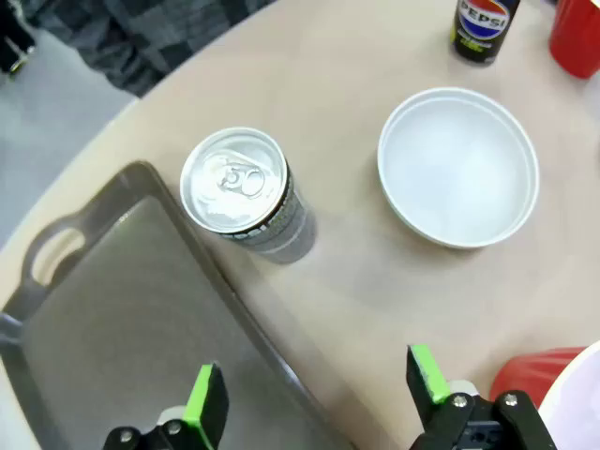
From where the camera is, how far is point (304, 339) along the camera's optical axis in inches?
9.11

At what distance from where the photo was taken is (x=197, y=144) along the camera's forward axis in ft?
0.874

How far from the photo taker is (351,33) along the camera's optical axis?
0.285 metres

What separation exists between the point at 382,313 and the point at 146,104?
27.0 cm

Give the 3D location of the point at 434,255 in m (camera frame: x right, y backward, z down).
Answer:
(0.106, -0.239, 0.017)

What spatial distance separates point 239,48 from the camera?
11.31 inches

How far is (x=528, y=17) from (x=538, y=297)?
1.117 ft

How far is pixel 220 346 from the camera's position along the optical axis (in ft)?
0.754

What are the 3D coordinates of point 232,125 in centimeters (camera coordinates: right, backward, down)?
(-4.9, -26.8, -8.8)

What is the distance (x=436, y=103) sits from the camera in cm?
22.9

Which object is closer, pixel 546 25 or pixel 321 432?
pixel 321 432

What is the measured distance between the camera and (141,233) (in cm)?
25.2

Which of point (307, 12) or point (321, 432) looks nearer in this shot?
point (321, 432)

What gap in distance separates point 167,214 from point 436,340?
225mm

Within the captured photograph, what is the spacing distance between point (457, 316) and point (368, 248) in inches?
3.40

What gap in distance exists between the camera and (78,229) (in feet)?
0.844

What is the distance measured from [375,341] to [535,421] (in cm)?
16.4

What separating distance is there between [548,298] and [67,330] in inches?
16.43

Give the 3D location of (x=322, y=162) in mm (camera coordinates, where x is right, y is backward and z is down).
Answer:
(23, -257, -54)

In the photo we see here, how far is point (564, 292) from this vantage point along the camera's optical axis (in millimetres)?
227
